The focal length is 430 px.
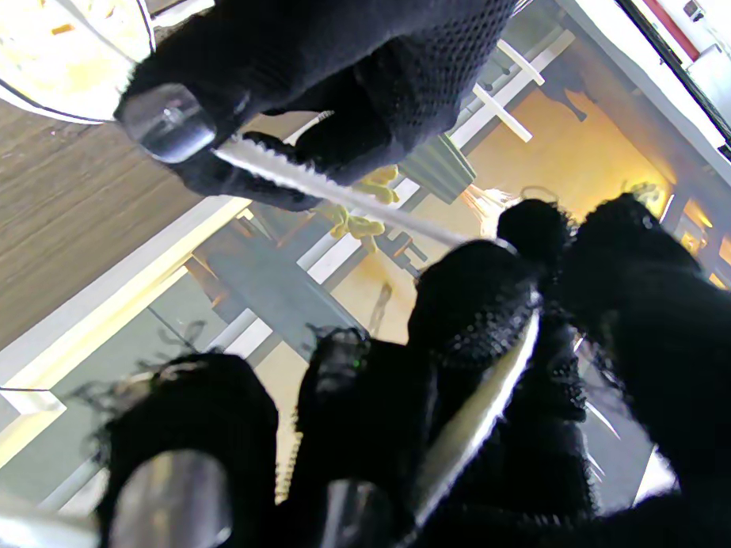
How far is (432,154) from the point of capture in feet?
2.147

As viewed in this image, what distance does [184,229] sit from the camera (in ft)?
1.743

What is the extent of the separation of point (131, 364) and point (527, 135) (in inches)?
25.84

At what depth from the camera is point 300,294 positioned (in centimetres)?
56.9

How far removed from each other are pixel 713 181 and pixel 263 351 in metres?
0.849

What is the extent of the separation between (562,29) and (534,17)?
0.188 ft

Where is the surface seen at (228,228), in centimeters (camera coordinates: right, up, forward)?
(-17.5, 5.8, 56.2)

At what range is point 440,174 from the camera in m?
0.649

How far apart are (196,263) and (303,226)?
0.142 meters

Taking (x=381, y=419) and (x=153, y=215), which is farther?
(x=153, y=215)

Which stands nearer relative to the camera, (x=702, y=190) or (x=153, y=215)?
(x=153, y=215)

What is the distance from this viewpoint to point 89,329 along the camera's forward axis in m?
0.490

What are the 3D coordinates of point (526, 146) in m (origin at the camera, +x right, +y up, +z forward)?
(0.262, 0.207, 0.696)

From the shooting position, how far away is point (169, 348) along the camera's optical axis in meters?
0.518

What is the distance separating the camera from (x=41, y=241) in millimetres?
369

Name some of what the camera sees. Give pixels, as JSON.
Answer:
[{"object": "lace strand", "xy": [329, 190]}]

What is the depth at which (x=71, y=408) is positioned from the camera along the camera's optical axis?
47.9 cm

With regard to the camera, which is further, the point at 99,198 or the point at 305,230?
the point at 305,230
